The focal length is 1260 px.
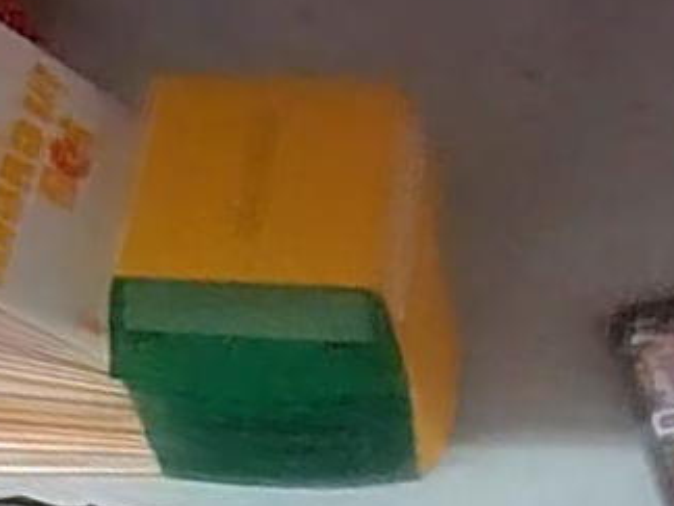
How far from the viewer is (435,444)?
20.04 inches

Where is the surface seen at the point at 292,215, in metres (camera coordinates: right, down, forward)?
(-0.015, -0.013, 0.436)

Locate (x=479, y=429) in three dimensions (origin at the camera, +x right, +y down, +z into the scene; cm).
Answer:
(6.3, 7.8, 54.9)

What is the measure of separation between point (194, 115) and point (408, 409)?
0.130m

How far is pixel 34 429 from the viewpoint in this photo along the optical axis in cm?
51.1

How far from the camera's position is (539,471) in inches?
21.27

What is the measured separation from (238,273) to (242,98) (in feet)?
0.218

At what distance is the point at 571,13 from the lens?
0.772 m

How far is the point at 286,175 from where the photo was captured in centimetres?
44.2

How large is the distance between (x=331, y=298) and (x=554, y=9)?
0.406 metres

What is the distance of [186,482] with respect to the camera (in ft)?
1.755

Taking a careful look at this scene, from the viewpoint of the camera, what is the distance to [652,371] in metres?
0.517

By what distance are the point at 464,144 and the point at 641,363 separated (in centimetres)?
14.4

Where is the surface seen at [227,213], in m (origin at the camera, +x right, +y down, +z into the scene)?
(-0.037, -0.013, 0.435)

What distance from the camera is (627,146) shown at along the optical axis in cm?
60.3

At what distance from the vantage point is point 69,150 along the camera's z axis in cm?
47.2
